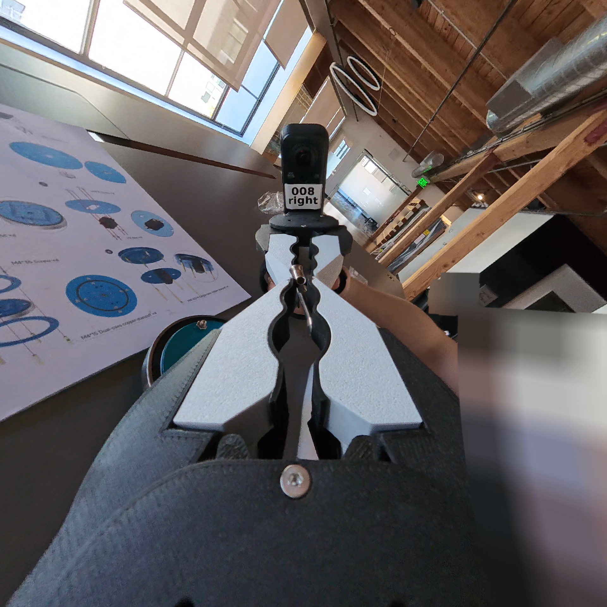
Please report the distance between the lens and pixel (x=444, y=377). In metres, please. Just the number.
Answer:
0.421
Say which is more distant from the camera: pixel (x=83, y=415) or pixel (x=344, y=419).
Answer:
pixel (x=83, y=415)
Is pixel (x=543, y=115) less than 6.5 metres out from the lens?
Answer:
Yes.
checking depth order, pixel (x=487, y=27) or pixel (x=203, y=131) nearer the camera?
Answer:
pixel (x=203, y=131)
Camera distance of pixel (x=124, y=404) (metres)? Just the number.
Answer:
0.141
